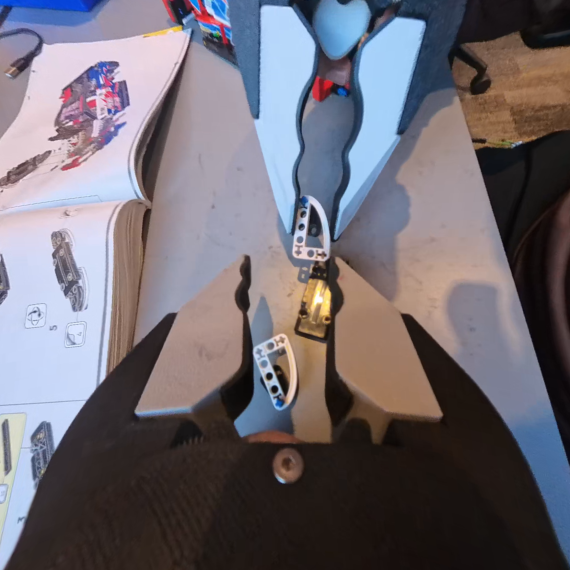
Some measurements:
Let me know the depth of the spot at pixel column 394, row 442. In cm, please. 6.0 cm.
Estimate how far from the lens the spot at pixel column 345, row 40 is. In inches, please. 5.0 in.
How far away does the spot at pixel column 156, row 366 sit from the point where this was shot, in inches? 2.9 in.
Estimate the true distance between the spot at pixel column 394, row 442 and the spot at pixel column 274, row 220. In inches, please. 6.9 in.
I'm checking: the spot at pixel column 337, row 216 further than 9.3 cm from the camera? Yes.
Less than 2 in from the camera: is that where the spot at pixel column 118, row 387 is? No.
